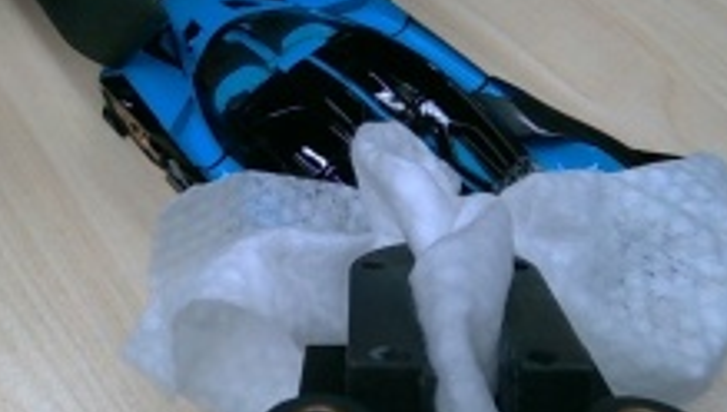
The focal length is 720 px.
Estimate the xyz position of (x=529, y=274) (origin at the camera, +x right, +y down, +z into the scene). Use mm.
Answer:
(22, 9, 95)

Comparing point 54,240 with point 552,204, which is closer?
point 552,204

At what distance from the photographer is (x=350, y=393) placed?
0.073 meters

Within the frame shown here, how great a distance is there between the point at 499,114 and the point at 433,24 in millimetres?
69

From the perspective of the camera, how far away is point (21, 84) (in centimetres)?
20.0

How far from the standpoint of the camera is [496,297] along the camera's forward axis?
0.089 m

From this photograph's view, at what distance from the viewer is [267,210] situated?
0.369 ft

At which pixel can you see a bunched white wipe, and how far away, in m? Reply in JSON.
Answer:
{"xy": [642, 267], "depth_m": 0.103}

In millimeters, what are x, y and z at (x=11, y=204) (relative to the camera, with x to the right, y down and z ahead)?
(-85, 0, 174)

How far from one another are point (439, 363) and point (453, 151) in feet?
0.244

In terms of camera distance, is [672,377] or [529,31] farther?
[529,31]

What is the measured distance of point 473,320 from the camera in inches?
3.38

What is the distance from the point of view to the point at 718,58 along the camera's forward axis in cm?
20.3

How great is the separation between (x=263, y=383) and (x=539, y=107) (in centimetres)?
8.8

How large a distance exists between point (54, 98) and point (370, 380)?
0.514 feet

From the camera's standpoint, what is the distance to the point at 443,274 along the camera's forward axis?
88mm

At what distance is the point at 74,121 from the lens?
191 millimetres

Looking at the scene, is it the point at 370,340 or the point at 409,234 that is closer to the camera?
the point at 370,340
